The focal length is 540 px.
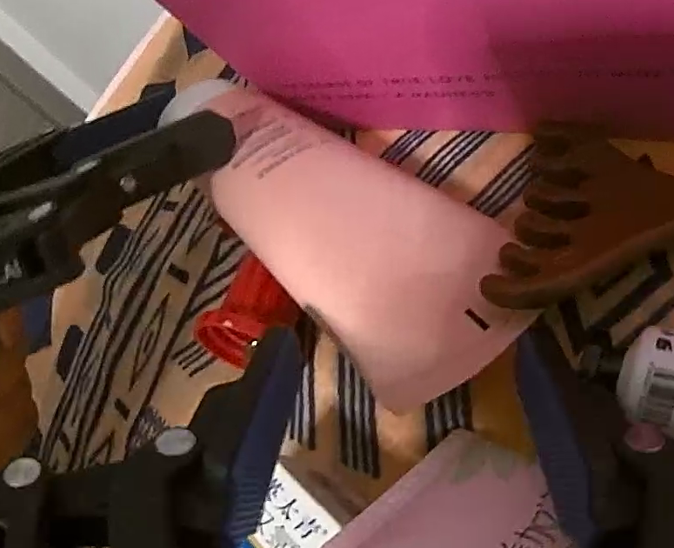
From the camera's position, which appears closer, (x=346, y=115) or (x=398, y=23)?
(x=398, y=23)

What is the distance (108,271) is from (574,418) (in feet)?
0.880

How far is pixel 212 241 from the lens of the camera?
9.31 inches

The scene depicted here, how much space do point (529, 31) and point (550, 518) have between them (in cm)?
10.8

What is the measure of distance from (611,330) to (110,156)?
14.5 cm

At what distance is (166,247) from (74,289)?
0.097 metres

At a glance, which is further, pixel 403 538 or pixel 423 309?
pixel 423 309

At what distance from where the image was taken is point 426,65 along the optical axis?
146 millimetres

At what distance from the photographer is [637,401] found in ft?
0.298

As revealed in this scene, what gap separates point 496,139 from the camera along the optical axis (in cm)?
16.7

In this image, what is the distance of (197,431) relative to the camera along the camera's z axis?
86 millimetres

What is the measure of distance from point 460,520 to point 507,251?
0.063 m

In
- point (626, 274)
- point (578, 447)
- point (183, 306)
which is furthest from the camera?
point (183, 306)

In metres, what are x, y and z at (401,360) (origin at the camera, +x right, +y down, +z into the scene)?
(0.014, 0.020, 0.120)

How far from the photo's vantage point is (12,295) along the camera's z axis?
120 mm

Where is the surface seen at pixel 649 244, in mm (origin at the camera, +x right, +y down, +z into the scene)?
(71, -5, 108)

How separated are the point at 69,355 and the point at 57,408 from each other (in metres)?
0.032

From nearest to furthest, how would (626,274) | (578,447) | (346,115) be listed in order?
(578,447) < (626,274) < (346,115)

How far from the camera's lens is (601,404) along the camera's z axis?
0.083m

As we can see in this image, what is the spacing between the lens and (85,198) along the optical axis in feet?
0.438

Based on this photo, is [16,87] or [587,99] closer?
[587,99]

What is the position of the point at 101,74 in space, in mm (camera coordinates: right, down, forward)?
(-582, -456, 1138)

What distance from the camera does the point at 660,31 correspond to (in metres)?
0.091
